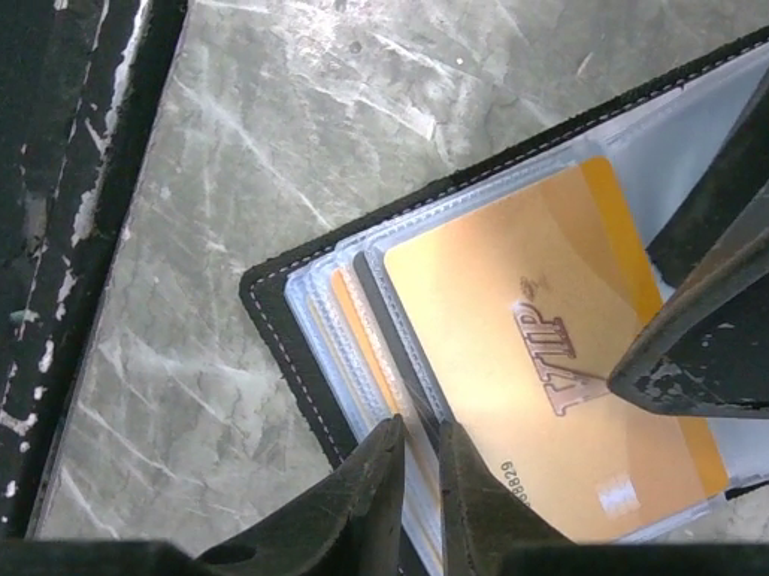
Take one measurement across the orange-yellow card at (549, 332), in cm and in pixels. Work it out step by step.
Physical span ≈ 8.5 cm
Edge pixels: (491, 202), (636, 528)
Span in the image = √((636 - 491)² + (528 - 202)²) = 357 px
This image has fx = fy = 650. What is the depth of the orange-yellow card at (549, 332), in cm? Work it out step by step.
Distance = focal length × physical span / span in the image = 650 × 8.5 / 357 = 15.5 cm
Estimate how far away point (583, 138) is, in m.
0.15
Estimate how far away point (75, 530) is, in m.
0.19
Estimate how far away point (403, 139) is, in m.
0.15
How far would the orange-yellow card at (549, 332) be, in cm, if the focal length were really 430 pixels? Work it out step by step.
Distance = focal length × physical span / span in the image = 430 × 8.5 / 357 = 10.2 cm
